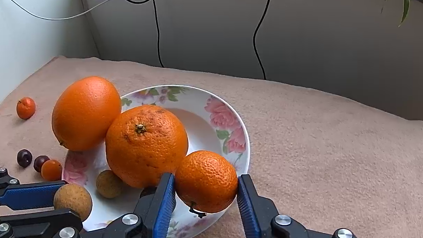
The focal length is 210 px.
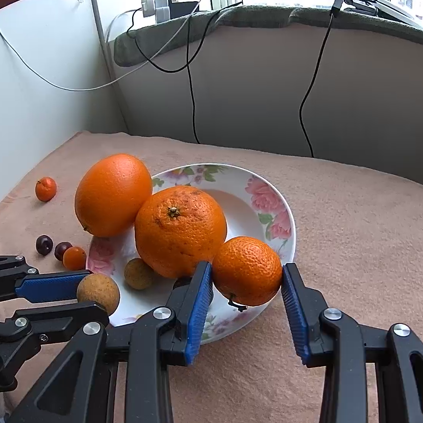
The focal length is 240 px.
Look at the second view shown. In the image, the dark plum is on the left.
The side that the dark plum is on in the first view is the left.
